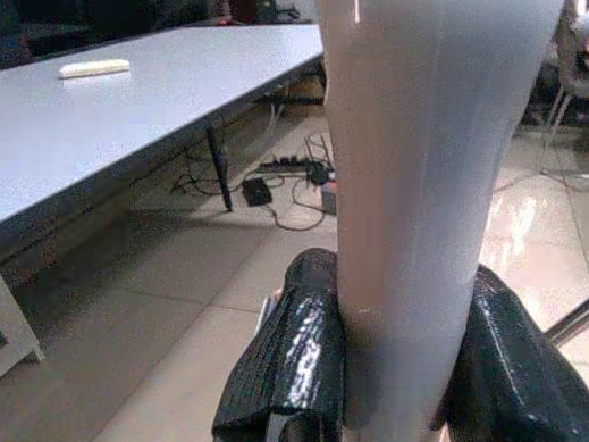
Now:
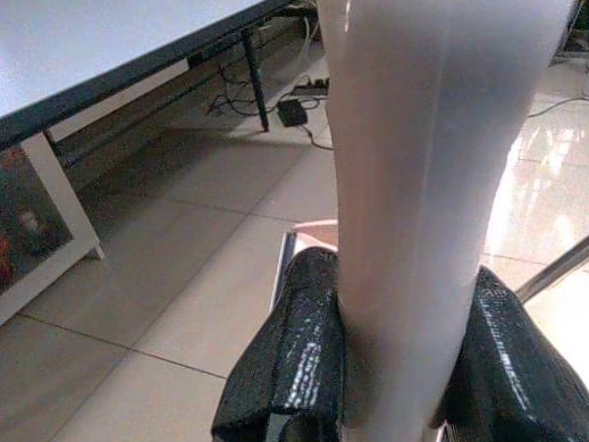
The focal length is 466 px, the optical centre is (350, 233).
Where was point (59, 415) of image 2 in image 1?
out of view
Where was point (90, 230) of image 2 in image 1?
[28, 331]
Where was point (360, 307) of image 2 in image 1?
on the gripper
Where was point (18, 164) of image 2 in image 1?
out of view
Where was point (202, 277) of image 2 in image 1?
[153, 380]
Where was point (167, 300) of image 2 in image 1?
[112, 409]
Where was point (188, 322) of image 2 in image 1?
[135, 436]
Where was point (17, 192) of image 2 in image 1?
out of view
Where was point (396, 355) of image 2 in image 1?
moved
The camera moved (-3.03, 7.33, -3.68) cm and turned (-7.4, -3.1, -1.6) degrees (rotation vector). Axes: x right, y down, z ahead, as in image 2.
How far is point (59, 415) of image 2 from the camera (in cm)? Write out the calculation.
Same point in image 1: out of view, so can't triangulate
Estimated depth: about 87.8 cm
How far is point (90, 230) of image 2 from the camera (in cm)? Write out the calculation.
Same point in image 1: (28, 331)
Lens distortion: small
With the camera's turn undone = (28, 331) rotated by (7.4, 3.1, 1.6) degrees = (67, 259)
Disparity in y = 259 - 230 = 29 px
Pixels from centre = 259 - 233 = 26 px
Depth = (focal length * move down - pixels from centre * move ahead) / disparity = (466 * 7.33 - 26 * (-3.68)) / 29 = (3415.78 - (-95.68)) / 29 = 3511.46 / 29 = 121.1 cm
